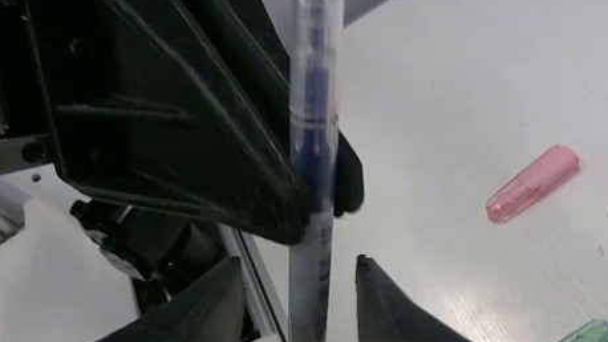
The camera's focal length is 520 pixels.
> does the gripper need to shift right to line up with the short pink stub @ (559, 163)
Yes.
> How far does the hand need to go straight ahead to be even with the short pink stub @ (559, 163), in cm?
21.8 centimetres.
